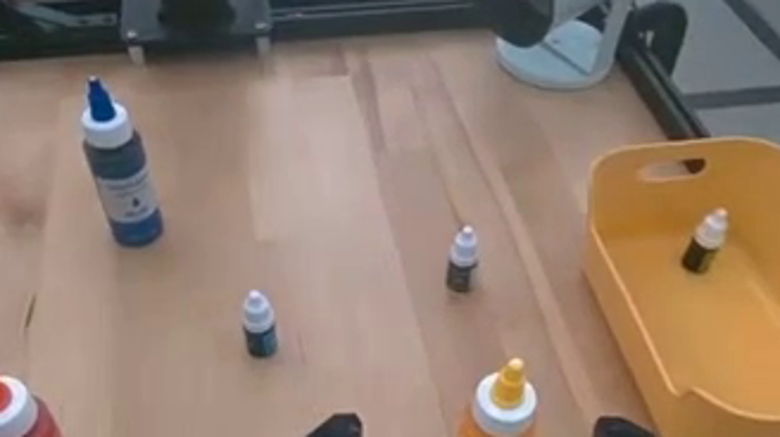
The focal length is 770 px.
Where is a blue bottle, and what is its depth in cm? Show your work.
Position in the image: (112, 143)
Edges: (94, 78), (141, 245)
Size in the image = sqrt((141 - 94)**2 + (245 - 78)**2) = 173 px
Real size ~ 11.2 cm
Distance from the camera = focal length * real size / size in the image = 770 * 11.2 / 173 = 49.8 cm
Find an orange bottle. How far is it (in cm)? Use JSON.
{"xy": [13, 428], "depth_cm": 33.0}
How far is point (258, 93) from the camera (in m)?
0.63
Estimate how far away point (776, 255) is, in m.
0.50
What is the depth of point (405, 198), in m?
0.56
